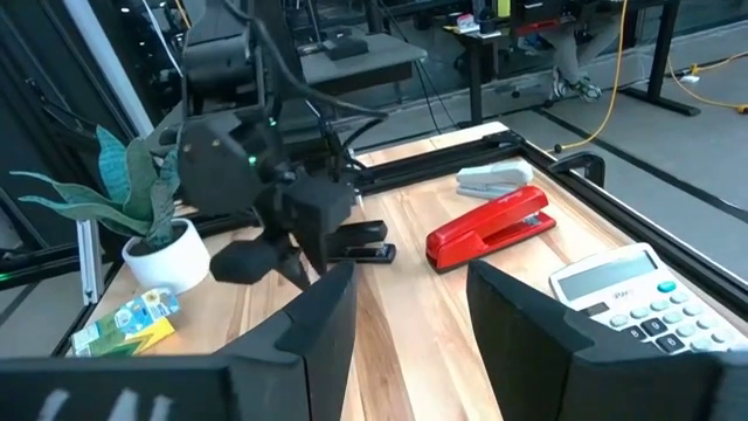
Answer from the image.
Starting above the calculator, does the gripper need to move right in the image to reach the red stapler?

no

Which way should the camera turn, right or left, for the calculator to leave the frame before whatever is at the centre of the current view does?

left

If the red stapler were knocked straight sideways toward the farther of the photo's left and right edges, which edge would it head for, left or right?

left

